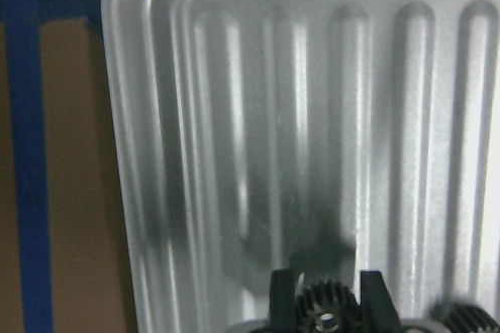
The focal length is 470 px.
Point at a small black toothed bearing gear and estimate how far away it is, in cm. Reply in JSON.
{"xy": [328, 315], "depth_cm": 13.6}
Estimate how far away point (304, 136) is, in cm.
15.6
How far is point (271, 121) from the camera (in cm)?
15.4
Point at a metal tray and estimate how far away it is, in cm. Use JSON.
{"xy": [356, 86], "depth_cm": 15.3}
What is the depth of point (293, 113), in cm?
15.4
